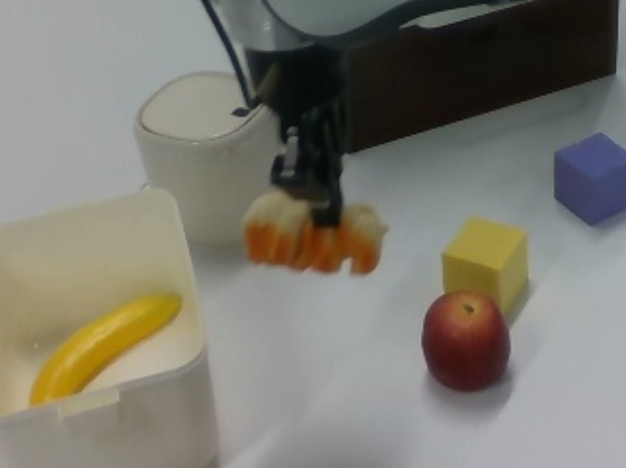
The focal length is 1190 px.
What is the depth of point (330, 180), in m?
0.89
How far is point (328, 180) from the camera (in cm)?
88.9
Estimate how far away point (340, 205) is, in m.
0.92
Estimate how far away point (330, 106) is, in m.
0.88
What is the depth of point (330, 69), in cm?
82.2
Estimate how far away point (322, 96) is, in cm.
82.7
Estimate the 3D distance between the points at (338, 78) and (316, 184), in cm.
8.3
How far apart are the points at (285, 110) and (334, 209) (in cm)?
11.9
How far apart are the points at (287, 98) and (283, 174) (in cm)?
5.5
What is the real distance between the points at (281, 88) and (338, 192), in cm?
13.3
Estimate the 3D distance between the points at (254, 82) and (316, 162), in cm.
8.8
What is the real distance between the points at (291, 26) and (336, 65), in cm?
16.2
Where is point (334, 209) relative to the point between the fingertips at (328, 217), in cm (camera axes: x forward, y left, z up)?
-1.9, -0.5, 0.8
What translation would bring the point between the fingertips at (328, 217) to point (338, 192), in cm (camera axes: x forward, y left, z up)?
-1.3, -0.8, 2.1
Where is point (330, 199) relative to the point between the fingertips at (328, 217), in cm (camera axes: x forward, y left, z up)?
-2.4, -0.3, 1.6
